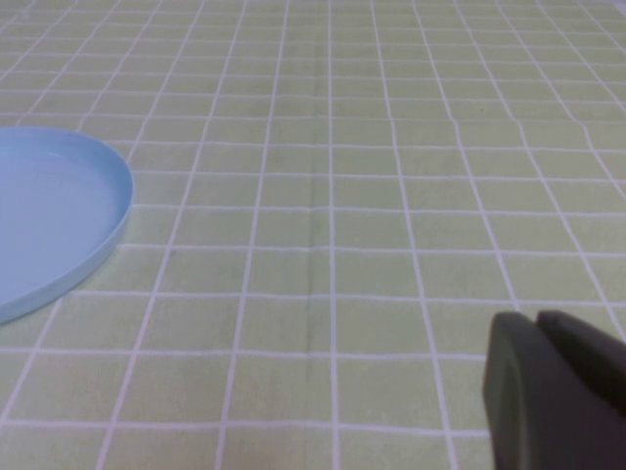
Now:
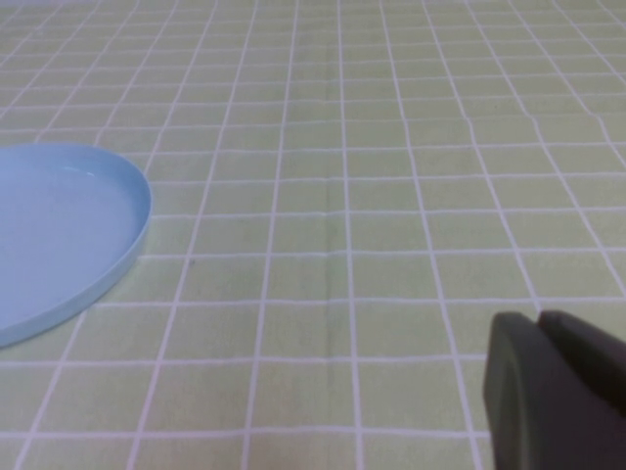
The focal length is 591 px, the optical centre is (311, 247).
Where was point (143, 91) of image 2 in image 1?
[128, 79]
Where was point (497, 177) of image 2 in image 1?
[481, 179]
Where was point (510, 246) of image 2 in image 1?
[491, 247]
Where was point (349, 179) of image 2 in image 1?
[334, 176]
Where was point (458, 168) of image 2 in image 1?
[443, 169]
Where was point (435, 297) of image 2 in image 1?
[416, 295]
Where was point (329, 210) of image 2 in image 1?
[313, 205]
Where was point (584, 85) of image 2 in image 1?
[569, 92]
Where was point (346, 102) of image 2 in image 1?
[334, 99]
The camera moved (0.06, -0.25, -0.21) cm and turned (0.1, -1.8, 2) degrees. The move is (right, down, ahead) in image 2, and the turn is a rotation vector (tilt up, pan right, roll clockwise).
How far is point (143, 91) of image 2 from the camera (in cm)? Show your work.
In image 1: (128, 79)
Lens distortion: small
Without the rotation = (128, 79) rotated by (-0.1, 1.8, -2) degrees = (143, 88)
Disparity in y = 88 − 91 = -3 px, too small to triangulate
Estimated depth ≈ 55.2 cm
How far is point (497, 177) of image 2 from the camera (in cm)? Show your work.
In image 1: (481, 179)
Lens distortion: small
Without the rotation = (481, 179) rotated by (-0.1, 1.8, -2) degrees = (499, 173)
Disparity in y = 173 − 177 = -4 px, too small to triangulate
Estimated depth ≈ 42.1 cm
